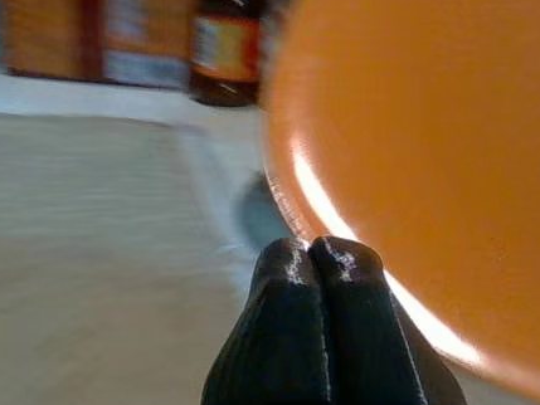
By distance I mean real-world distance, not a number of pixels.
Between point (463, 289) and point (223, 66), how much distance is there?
0.32m

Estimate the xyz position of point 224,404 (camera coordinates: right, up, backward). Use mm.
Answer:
(-5, -25, -61)

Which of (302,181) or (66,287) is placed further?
(66,287)

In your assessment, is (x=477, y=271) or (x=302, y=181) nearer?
(x=477, y=271)

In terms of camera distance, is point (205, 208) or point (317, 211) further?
point (205, 208)

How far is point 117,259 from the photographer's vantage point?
213mm

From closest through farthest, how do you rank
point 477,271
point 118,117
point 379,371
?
point 379,371 < point 477,271 < point 118,117

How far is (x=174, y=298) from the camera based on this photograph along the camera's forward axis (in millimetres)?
192

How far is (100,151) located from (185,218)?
0.11m

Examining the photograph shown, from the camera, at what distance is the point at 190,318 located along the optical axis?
0.18m

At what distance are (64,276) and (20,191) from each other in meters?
0.09

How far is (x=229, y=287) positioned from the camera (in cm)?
20.2

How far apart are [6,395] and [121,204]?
0.13 meters

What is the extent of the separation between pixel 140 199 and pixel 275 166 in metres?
0.12

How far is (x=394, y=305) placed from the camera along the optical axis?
0.237 ft

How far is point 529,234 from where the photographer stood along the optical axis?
0.14 meters

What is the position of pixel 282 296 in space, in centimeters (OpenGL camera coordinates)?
(0.2, -1.3, -7.2)

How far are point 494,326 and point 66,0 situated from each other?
15.97 inches

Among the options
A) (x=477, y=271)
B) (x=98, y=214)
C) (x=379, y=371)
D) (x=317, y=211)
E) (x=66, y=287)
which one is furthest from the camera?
(x=98, y=214)

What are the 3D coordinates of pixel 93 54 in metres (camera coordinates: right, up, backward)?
(-0.148, 0.124, -0.433)

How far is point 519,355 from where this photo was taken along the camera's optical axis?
0.432 ft

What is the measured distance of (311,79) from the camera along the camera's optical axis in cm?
17.8

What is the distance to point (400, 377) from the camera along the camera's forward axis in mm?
61
